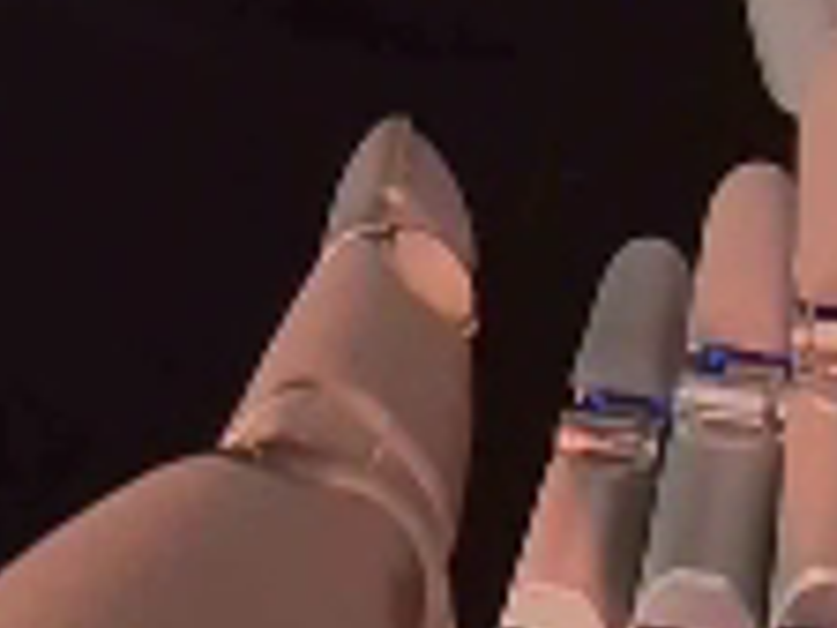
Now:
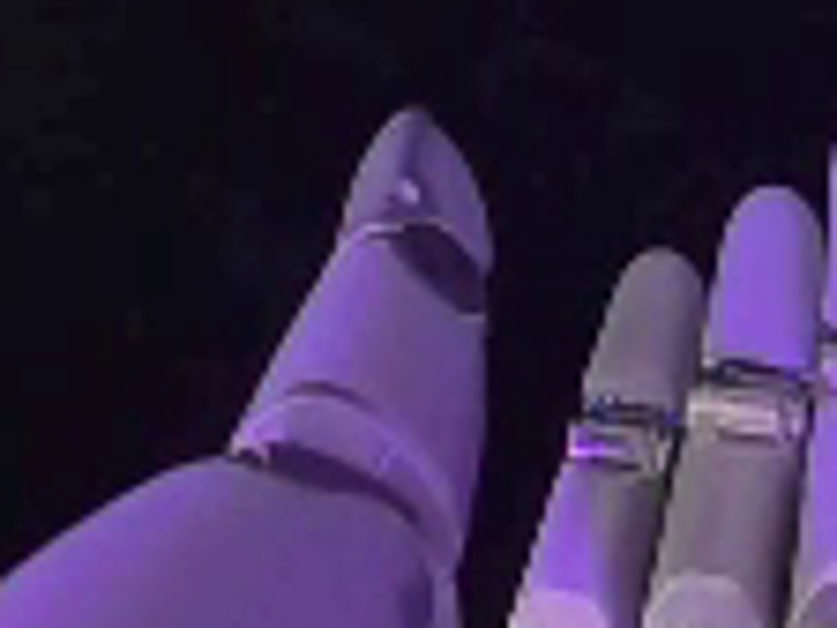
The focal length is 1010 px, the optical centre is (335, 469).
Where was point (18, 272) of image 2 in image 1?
[57, 379]
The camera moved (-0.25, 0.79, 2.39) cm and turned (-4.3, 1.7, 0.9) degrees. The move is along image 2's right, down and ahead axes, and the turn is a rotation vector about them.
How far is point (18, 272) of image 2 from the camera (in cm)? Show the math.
Match in image 1: (57, 379)
Lens distortion: too large to triangulate
Estimated depth ≈ 69.0 cm
